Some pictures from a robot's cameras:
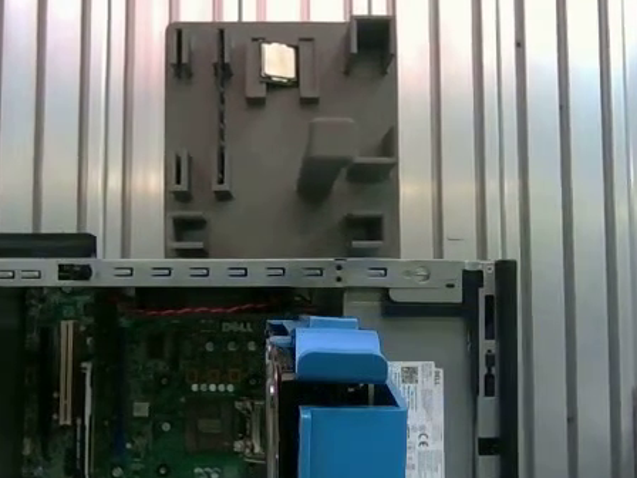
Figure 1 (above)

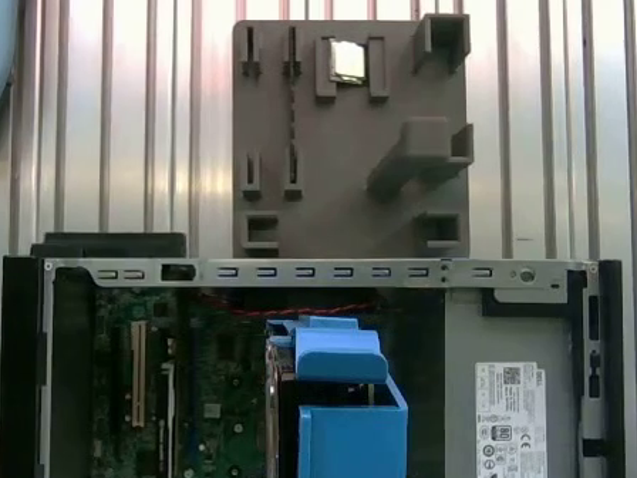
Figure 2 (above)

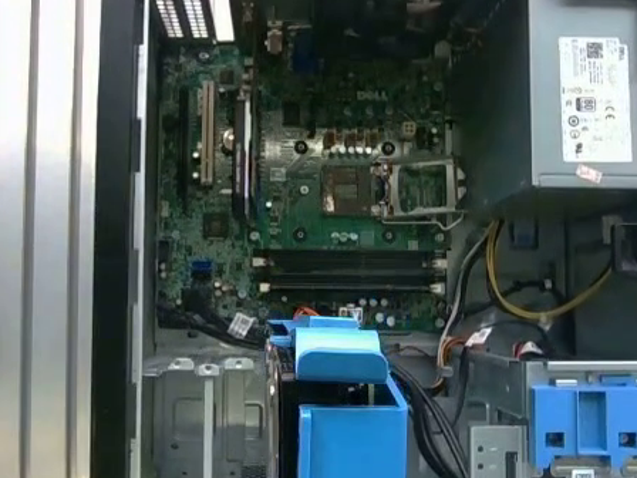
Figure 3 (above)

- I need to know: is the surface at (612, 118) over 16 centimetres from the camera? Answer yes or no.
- yes
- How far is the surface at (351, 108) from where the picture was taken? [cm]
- 49.5 centimetres
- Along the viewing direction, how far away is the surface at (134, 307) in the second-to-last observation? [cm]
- 46.4 centimetres
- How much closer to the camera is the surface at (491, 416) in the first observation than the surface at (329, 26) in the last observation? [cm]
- 7.3 centimetres
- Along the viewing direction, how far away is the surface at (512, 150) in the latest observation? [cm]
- 38.2 centimetres
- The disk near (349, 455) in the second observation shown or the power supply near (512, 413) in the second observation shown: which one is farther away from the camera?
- the power supply
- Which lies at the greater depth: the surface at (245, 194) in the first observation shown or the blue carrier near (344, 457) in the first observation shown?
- the surface at (245, 194) in the first observation shown
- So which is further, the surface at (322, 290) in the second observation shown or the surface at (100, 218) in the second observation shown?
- the surface at (100, 218) in the second observation shown
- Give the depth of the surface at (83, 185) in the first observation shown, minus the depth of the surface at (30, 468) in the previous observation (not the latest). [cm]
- 20.3 centimetres
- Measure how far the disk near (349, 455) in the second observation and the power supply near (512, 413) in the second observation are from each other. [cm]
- 27.1 centimetres
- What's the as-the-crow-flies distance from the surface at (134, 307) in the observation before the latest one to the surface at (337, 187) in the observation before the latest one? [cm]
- 20.4 centimetres
